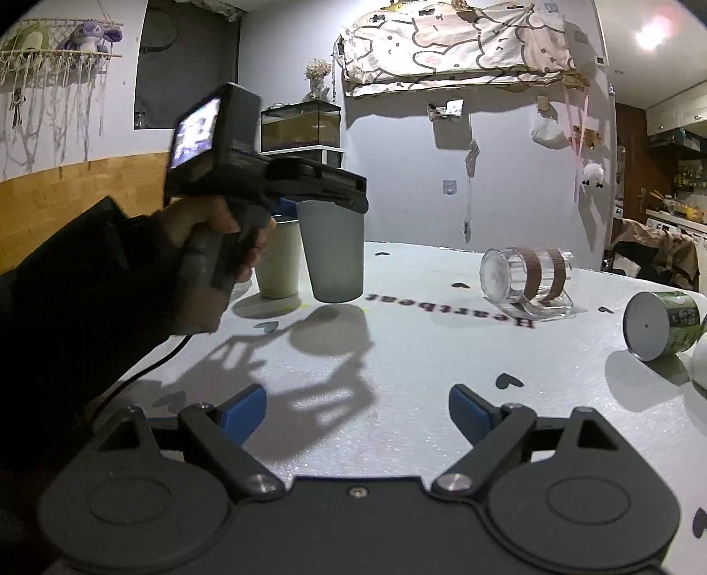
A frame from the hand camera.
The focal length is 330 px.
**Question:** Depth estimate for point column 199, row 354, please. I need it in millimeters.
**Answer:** 300 millimeters

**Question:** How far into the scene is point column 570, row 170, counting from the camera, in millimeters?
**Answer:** 975 millimeters

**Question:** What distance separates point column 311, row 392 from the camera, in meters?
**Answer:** 0.251 meters

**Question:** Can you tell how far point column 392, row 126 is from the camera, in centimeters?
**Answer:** 121.5 centimeters

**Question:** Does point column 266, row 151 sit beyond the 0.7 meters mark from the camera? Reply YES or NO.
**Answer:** YES

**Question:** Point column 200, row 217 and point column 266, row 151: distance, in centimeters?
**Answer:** 131.0 centimeters

